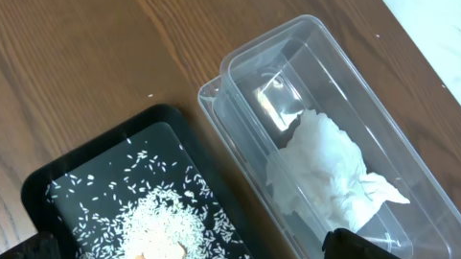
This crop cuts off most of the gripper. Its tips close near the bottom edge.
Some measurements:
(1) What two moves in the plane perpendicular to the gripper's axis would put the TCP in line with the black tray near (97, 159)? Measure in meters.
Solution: It's 0.110 meters left and 0.114 meters down in the gripper's frame.
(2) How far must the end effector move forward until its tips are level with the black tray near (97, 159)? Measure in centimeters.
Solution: About 24.8 centimeters.
